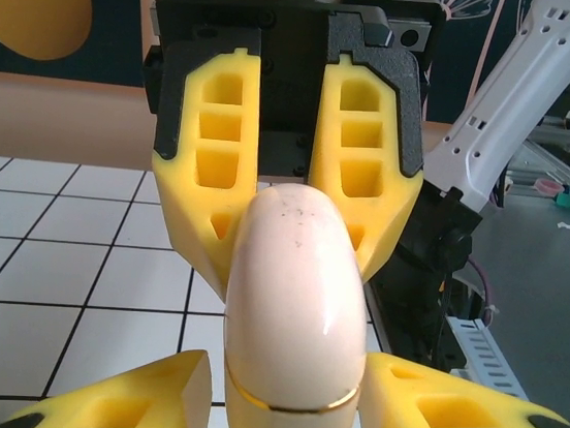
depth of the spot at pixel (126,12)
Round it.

About 0.59m

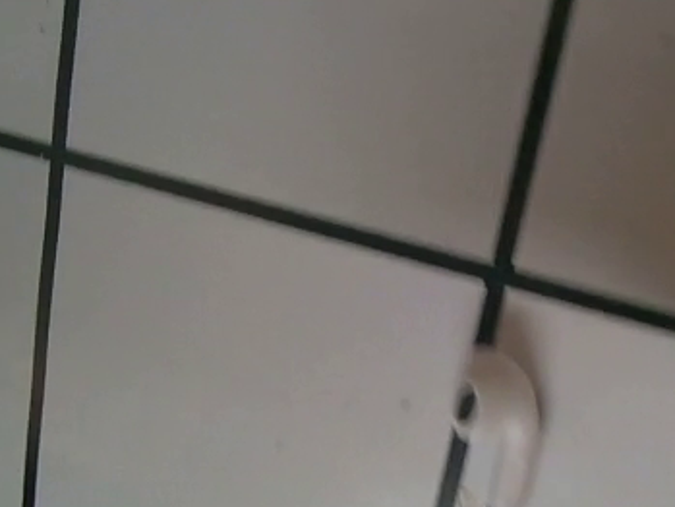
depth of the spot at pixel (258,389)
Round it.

About 0.16m

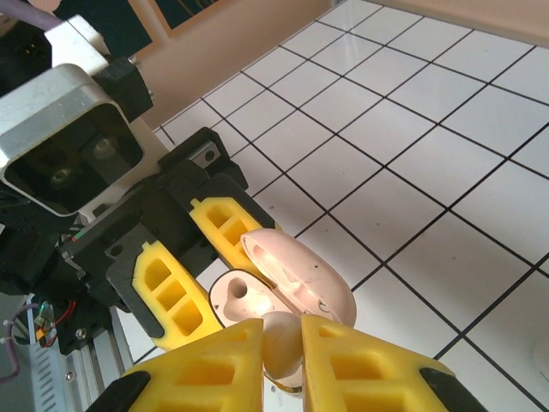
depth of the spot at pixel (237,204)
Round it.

About 0.15m

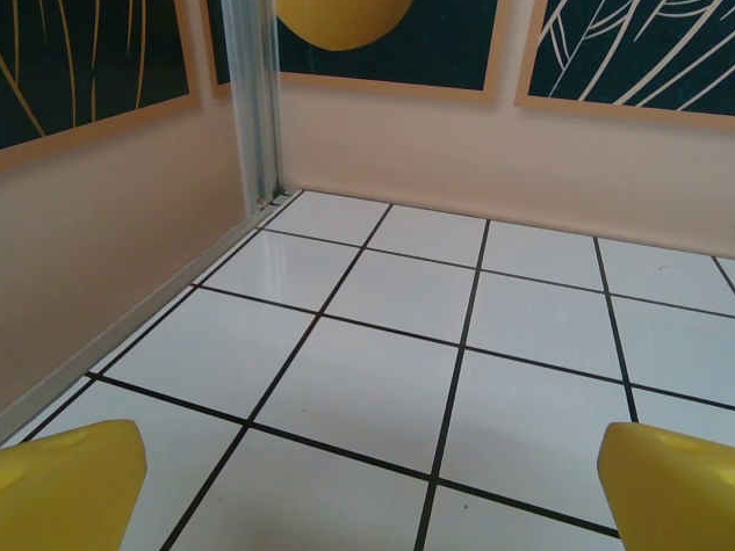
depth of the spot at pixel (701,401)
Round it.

About 0.27m

